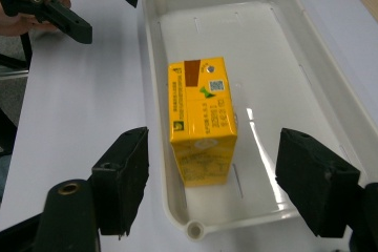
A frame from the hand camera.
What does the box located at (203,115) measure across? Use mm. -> approximately 40 millimetres
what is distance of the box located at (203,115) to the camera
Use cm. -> approximately 14.0 centimetres
